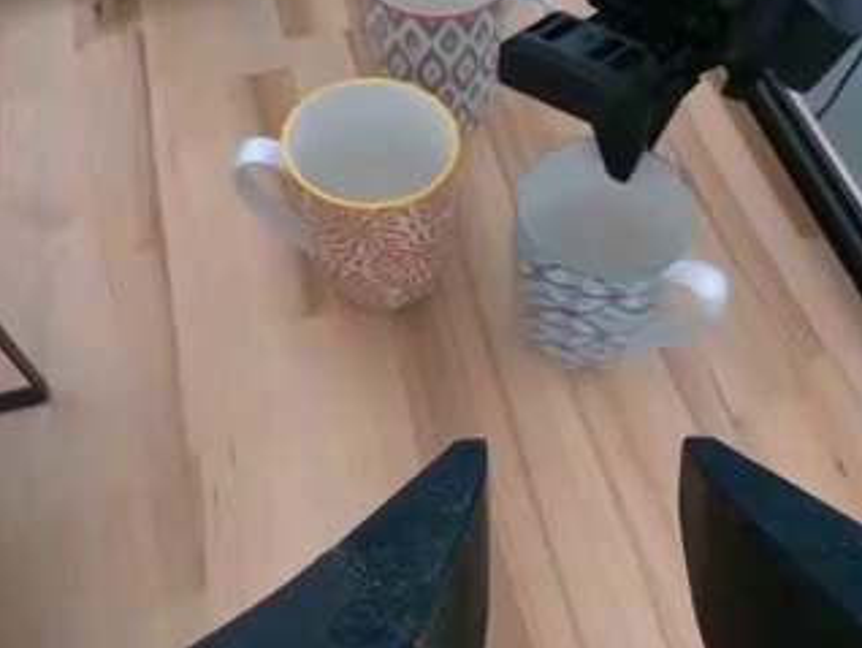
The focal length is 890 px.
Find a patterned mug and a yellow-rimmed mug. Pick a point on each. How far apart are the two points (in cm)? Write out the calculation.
Patterned mug: pixel (605, 231), depth ≈ 40.4 cm
Yellow-rimmed mug: pixel (364, 155), depth ≈ 45.2 cm
Difference across the image ≈ 12.6 cm
Depth difference = 45.2 - 40.4 = 4.8 cm
Distance = √(difference across the image² + depth difference²) = √(12.6² + 4.8²) = 13.5 cm
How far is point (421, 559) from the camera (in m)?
0.073
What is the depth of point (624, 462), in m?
0.462
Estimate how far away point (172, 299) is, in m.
0.497
